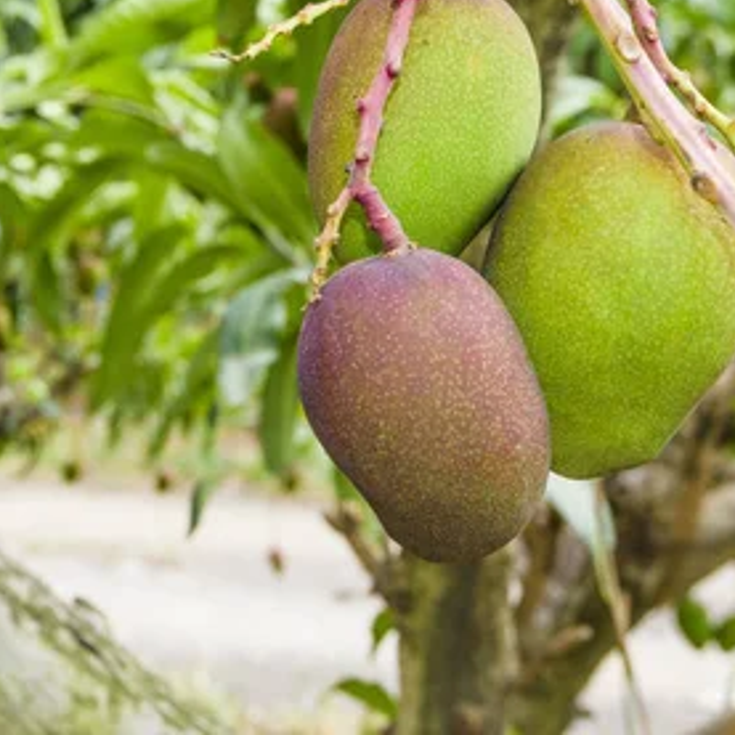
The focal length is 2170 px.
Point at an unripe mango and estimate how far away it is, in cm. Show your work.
Pixel: (619, 293)
Edges: (601, 126), (638, 463)
Size in pixels = sqrt((638 - 601)**2 + (463 - 126)**2) = 339 px
Real size ~ 10.0 cm
Depth = focal length * real size / size in pixels = 2170 * 10.0 / 339 = 64.0 cm
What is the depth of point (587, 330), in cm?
63.9
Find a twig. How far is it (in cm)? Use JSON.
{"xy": [396, 62], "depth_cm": 60.1}
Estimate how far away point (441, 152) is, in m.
0.649
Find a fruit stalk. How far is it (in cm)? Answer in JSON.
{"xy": [654, 38], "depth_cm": 56.5}
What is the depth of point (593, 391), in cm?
64.3
